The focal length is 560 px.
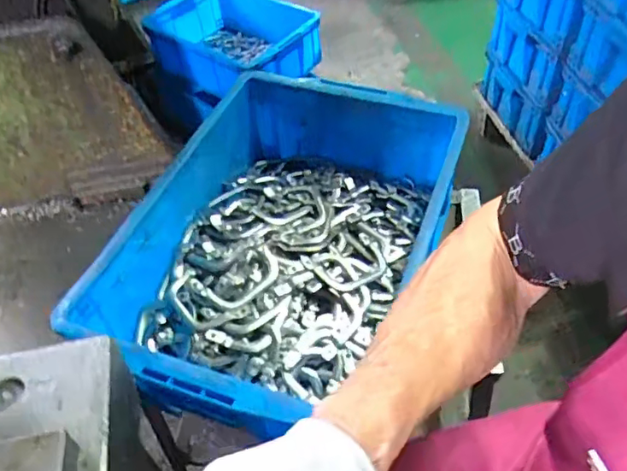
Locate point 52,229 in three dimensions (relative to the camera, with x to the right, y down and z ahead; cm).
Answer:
(-77.0, -1.7, 168.7)

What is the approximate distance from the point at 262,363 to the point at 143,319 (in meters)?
0.17

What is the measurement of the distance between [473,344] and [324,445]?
0.12 metres

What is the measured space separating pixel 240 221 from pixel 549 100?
91.9 cm

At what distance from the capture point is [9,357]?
0.47 meters

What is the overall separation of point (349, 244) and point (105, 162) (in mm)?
1148

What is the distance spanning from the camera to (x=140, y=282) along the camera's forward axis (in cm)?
75.1

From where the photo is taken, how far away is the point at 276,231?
0.77m

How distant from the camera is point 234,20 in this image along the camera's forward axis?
6.142 ft

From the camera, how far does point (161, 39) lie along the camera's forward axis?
164.6cm

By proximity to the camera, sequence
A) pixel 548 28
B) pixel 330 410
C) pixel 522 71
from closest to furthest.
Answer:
1. pixel 330 410
2. pixel 548 28
3. pixel 522 71

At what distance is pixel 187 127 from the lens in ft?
6.27

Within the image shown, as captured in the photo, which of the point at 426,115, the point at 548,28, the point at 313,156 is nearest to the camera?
the point at 426,115

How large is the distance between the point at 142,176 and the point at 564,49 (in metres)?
1.22

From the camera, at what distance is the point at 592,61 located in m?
1.15

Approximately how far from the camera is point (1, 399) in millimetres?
455

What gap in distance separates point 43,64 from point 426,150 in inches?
43.01

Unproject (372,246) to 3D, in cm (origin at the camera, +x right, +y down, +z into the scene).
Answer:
(8.0, 1.5, 76.0)

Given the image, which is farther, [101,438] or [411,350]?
[101,438]

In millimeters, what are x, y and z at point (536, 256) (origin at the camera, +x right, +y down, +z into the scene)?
(142, 13, 356)

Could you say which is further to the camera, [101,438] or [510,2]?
[510,2]

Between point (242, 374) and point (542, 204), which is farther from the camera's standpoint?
point (242, 374)

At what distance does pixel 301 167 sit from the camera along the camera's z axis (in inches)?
35.82
